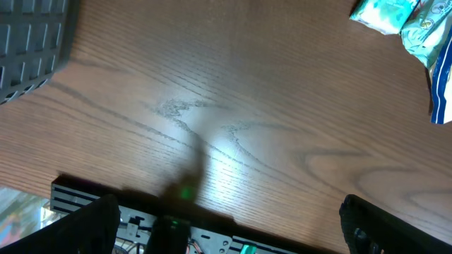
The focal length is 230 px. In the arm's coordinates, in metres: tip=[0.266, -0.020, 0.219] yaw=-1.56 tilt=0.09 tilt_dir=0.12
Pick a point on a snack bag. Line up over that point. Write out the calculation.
Snack bag: pixel (383, 14)
Where the gripper would land: (229, 90)
Gap right in the picture ~ 0.165 m
Gap up in the picture ~ 0.093 m
Picture right, in the arm's axes = (cos(yaw), sin(yaw)) = (cos(-1.56), sin(-1.56)) = (0.011, -1.000)
Picture up, in the arm's axes = (-sin(yaw), cos(yaw)) = (1.000, 0.011)
Move = gap right * picture right + gap up * picture up = 0.165 * (0.011, -1.000) + 0.093 * (1.000, 0.011) = (0.095, -0.164) m
Goal = tip + move = (0.266, -0.020) + (0.095, -0.164) = (0.361, -0.184) m
Distance to move = sqrt(0.095**2 + (-0.164)**2) = 0.190 m
Already lined up (within 0.02 m)? 0.190 >= 0.02, so no
